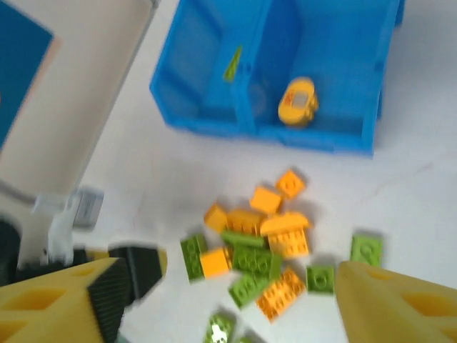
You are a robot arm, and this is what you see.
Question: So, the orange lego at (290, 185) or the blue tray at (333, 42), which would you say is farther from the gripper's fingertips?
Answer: the blue tray

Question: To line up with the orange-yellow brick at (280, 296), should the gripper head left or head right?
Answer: right

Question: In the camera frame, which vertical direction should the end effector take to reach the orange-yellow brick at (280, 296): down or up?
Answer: down

